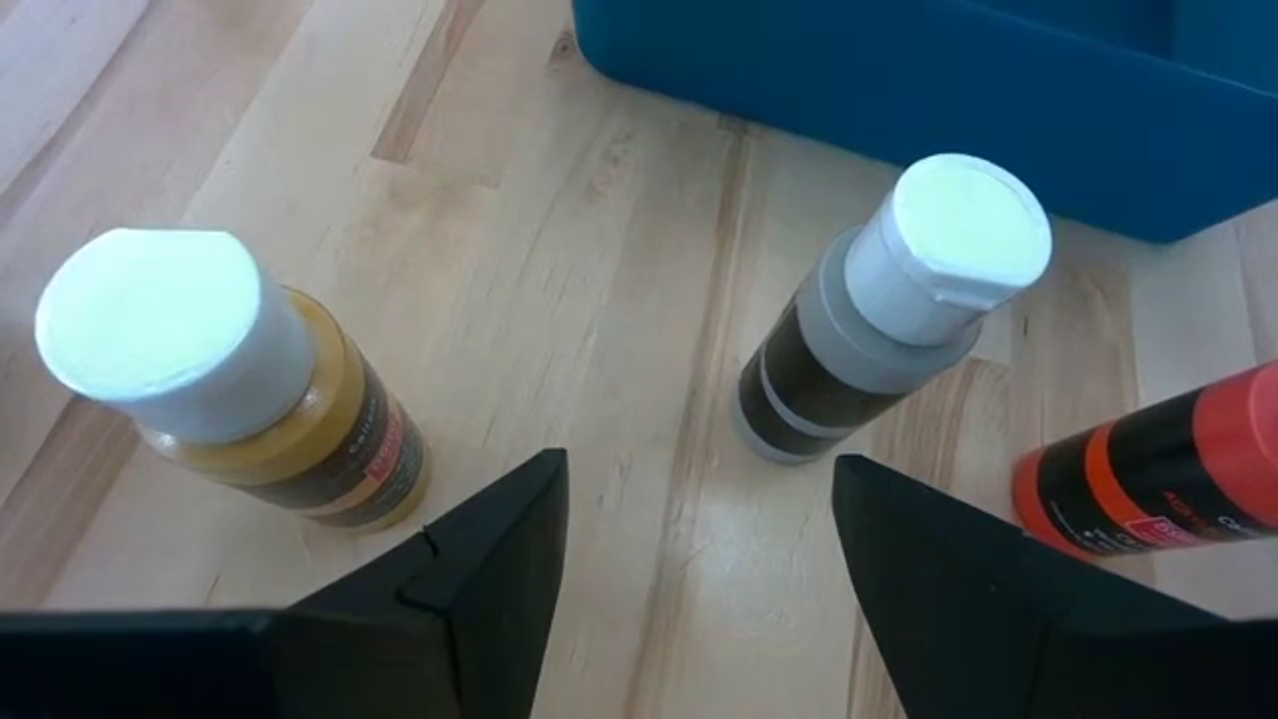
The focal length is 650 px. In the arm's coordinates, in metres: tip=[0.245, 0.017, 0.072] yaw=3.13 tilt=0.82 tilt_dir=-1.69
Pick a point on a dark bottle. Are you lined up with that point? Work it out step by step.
Dark bottle: at (889, 306)
Going straight down, the gripper lands at: (652, 557)
Offset right in the image ≈ 0.030 m
Offset up in the image ≈ 0.025 m
Image right, in the arm's axes = (cos(yaw), sin(yaw)) = (cos(3.13), sin(3.13)) = (-1.000, 0.012)
Image up, in the arm's axes = (-sin(yaw), cos(yaw)) = (-0.012, -1.000)
Move = offset right * image right + offset up * image up = 0.030 * (-1.000, 0.012) + 0.025 * (-0.012, -1.000) = (-0.030, -0.025) m
Goal = tip + move = (0.245, 0.017) + (-0.030, -0.025) = (0.215, -0.008) m
Distance to move = sqrt((-0.030)^2 + (-0.025)^2) = 0.039 m
Lined up (within 0.02 m)? 0.039 >= 0.02, so no
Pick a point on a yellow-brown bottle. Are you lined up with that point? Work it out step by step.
Yellow-brown bottle: at (226, 392)
Going straight down, the gripper lands at: (652, 557)
Offset right in the image ≈ -0.069 m
Offset up in the image ≈ 0.003 m
Image right, in the arm's axes = (cos(yaw), sin(yaw)) = (cos(3.13), sin(3.13)) = (-1.000, 0.012)
Image up, in the arm's axes = (-sin(yaw), cos(yaw)) = (-0.012, -1.000)
Move = offset right * image right + offset up * image up = -0.069 * (-1.000, 0.012) + 0.003 * (-0.012, -1.000) = (0.069, -0.004) m
Goal = tip + move = (0.245, 0.017) + (0.069, -0.004) = (0.314, 0.013) m
Distance to move = sqrt(0.069^2 + (-0.004)^2) = 0.069 m
Lined up (within 0.02 m)? 0.069 >= 0.02, so no
